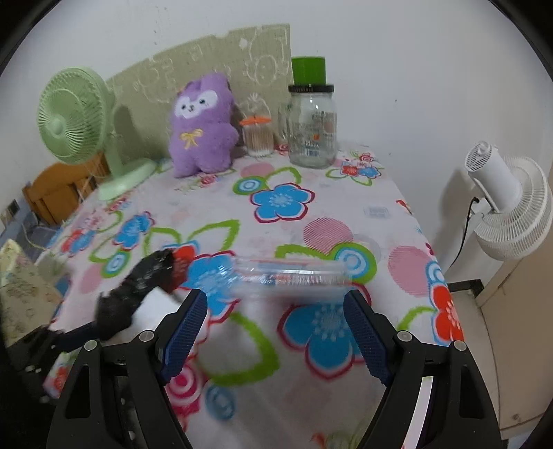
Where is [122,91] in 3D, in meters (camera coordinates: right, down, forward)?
(-0.398, -0.381, 0.349)

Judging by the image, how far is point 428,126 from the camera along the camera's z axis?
0.361 m

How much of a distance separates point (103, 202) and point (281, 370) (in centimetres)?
48.0

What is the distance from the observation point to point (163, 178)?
383 mm

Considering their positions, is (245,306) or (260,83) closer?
(245,306)

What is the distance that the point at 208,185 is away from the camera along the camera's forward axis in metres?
0.331

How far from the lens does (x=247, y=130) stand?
362 mm

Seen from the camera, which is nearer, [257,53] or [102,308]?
[102,308]

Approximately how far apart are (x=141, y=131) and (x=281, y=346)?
59.2cm

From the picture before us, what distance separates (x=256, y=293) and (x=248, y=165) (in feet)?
0.889

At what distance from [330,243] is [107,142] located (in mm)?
491

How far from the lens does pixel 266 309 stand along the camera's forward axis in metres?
0.166

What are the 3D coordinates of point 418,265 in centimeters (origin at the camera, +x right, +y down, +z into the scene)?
(14.5, 3.0, 17.9)

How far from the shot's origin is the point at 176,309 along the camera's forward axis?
0.150 m

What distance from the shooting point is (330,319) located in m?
0.154

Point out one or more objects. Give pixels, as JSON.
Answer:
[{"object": "clear plastic tube", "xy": [294, 274]}]

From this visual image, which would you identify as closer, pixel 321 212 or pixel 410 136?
pixel 321 212

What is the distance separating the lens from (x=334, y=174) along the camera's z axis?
32.0 cm
